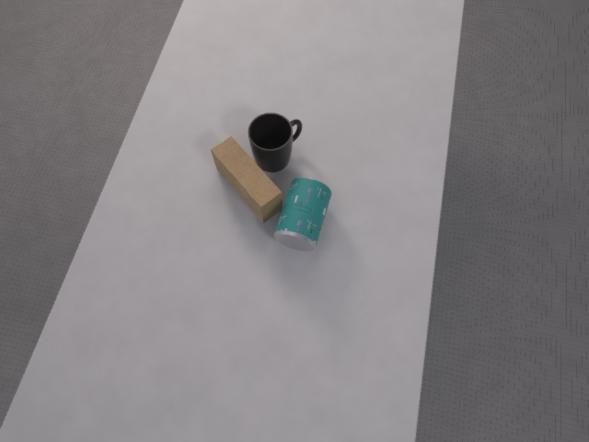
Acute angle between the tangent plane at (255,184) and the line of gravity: 90°
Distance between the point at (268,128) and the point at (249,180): 13 centimeters
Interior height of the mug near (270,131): 8 centimeters
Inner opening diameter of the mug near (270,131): 7 centimeters
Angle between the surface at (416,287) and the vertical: 90°
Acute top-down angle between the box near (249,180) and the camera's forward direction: 39°
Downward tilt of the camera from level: 68°
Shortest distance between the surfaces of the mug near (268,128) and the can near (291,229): 4 centimeters
